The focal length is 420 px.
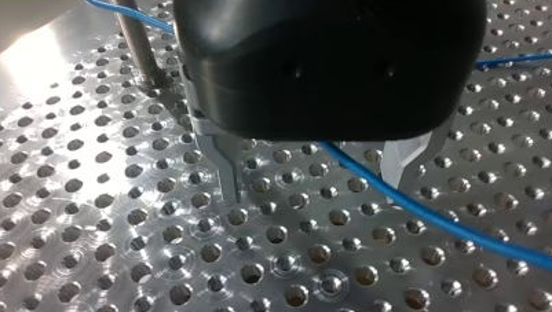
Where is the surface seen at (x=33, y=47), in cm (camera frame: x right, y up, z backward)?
(-16.3, 7.3, -28.8)

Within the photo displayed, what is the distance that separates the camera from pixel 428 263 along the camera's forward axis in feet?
0.54

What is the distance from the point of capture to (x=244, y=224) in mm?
182

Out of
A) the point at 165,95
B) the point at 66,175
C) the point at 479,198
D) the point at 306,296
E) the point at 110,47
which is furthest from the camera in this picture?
the point at 110,47

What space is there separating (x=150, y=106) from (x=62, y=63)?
0.259ft

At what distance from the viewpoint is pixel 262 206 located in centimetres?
18.8

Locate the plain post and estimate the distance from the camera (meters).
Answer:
[135, 43], 0.231 meters

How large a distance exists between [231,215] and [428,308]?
8.9 cm

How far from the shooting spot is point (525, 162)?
0.19m

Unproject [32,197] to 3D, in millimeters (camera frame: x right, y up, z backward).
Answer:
(-115, -20, -201)

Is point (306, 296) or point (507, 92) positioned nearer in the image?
point (306, 296)

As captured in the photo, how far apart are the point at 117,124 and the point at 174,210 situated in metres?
0.07

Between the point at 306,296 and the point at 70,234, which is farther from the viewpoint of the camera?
the point at 70,234

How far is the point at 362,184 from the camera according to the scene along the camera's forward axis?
7.56 inches

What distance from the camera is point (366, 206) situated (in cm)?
18.5

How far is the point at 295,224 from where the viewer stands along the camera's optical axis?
18.0cm

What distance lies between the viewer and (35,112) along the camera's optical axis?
0.797ft

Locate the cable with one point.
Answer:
(428, 217)

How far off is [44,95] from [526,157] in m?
0.26
